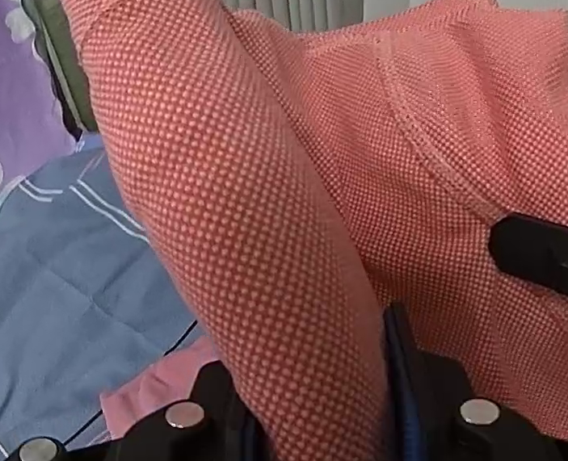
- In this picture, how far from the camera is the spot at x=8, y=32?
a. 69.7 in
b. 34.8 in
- b
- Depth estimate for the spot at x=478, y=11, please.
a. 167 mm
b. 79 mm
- a
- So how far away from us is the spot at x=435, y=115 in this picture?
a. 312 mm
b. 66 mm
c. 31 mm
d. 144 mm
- d
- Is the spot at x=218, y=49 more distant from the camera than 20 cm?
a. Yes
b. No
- b
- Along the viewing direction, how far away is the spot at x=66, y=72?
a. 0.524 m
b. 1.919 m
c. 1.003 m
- c
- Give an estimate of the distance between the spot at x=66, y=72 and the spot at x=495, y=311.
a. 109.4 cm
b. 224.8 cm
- a
